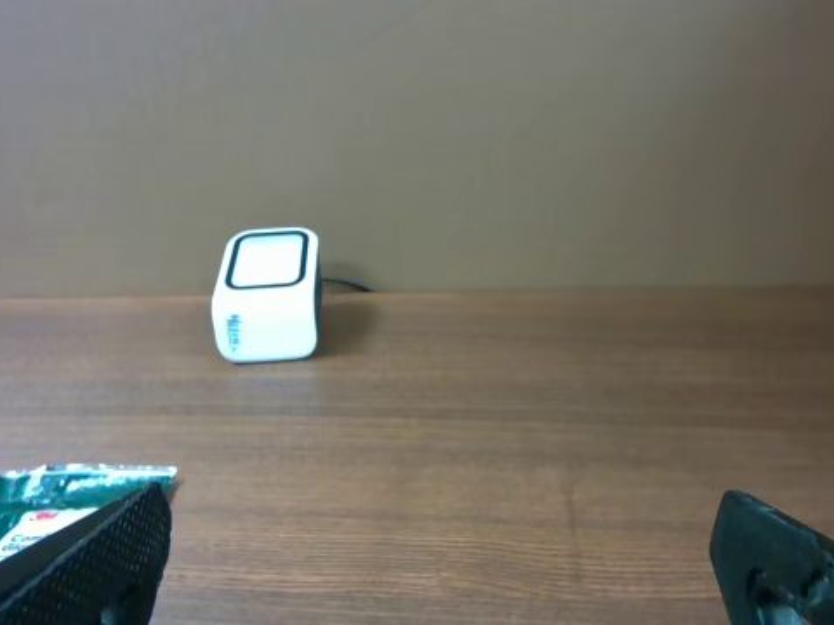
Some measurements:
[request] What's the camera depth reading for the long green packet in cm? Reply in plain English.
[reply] Estimated at 35.1 cm.
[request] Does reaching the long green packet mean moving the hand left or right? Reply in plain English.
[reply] Pretty sure it's left.
